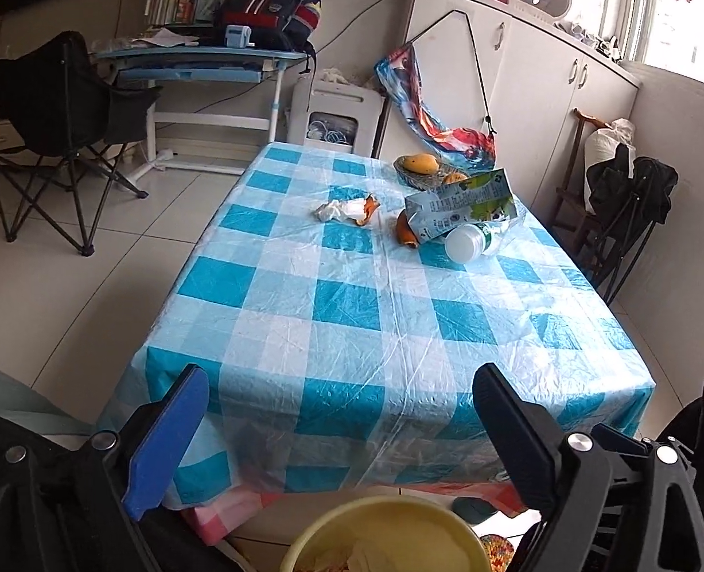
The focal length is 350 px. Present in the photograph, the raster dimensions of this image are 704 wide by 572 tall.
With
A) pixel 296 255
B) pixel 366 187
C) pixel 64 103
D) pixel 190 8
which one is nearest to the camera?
pixel 296 255

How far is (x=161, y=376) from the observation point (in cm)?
20.3

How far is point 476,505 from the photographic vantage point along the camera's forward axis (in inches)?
19.78

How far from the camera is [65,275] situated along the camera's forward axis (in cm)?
76.0

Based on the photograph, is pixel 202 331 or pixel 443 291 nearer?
pixel 202 331

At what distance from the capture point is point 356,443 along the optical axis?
245 mm

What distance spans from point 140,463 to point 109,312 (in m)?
0.855

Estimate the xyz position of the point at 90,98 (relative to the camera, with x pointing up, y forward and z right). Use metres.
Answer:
(0.489, 0.642, -0.686)

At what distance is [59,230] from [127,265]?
0.880ft

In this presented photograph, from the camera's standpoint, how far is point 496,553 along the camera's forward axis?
42.1cm

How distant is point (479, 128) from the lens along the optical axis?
1.268 meters

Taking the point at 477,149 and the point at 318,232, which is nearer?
the point at 318,232

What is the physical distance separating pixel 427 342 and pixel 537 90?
1.420m

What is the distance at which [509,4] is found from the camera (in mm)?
1127

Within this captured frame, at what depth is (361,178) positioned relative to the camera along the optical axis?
51.5 cm

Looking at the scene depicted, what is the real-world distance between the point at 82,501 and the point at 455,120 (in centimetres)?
147.1

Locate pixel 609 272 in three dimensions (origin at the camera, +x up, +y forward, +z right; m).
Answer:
(0.042, 1.178, 1.067)

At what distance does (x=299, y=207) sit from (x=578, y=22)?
1.812 meters

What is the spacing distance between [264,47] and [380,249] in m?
0.934

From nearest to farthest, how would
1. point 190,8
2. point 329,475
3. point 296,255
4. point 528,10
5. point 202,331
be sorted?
1. point 202,331
2. point 329,475
3. point 296,255
4. point 190,8
5. point 528,10

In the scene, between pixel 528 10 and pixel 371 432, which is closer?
pixel 371 432

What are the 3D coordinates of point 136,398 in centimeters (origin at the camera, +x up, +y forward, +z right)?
(-8.3, 21.0, -15.3)

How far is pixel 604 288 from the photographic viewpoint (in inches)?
49.20
